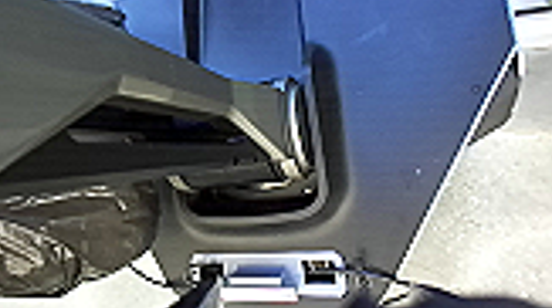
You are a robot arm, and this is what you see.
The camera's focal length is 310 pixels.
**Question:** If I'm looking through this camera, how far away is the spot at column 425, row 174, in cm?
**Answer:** 36.1 cm.

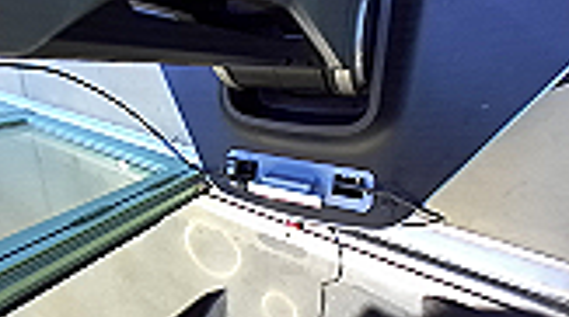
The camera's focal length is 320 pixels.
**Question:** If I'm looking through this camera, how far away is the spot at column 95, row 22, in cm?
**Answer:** 12.6 cm.

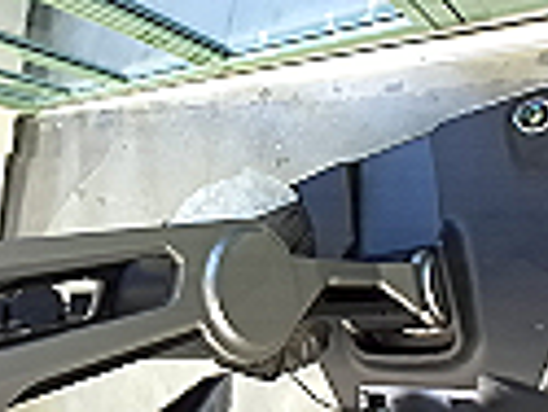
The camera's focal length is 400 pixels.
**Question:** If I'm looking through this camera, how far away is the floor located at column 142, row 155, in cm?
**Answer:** 196.4 cm.

